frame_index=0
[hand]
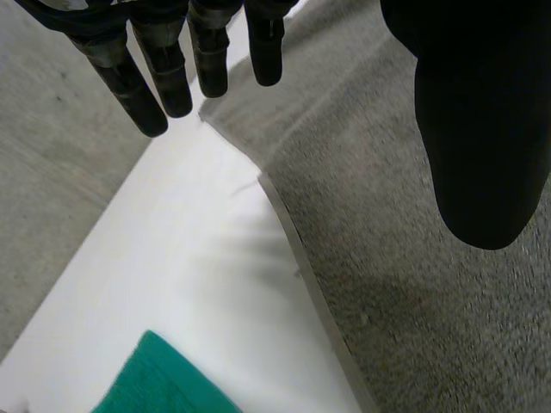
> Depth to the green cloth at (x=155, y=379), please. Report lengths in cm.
24.2 centimetres
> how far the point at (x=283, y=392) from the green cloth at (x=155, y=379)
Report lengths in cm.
11.2 centimetres
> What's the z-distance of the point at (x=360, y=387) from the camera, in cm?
15.8 centimetres
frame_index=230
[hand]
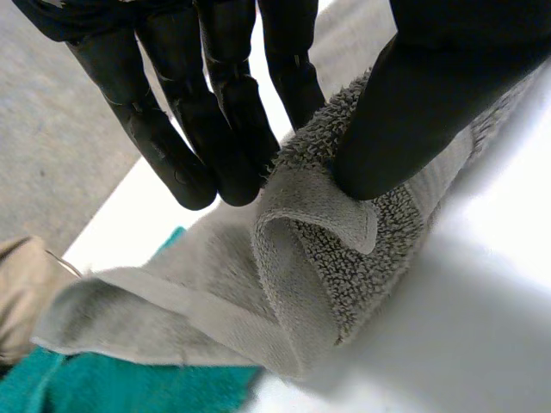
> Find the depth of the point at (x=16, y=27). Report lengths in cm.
46.3 centimetres
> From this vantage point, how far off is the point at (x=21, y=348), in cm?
26.8 centimetres
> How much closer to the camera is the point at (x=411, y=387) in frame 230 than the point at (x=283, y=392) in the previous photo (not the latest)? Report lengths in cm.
4.7 centimetres
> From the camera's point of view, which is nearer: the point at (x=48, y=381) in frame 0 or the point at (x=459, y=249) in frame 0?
the point at (x=459, y=249) in frame 0
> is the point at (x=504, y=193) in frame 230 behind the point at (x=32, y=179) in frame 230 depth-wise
no
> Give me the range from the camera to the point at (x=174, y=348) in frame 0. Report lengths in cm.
25.3 centimetres
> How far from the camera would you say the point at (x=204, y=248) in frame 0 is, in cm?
31.1 centimetres
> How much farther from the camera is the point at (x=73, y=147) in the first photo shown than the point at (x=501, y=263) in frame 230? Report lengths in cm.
39.4 centimetres
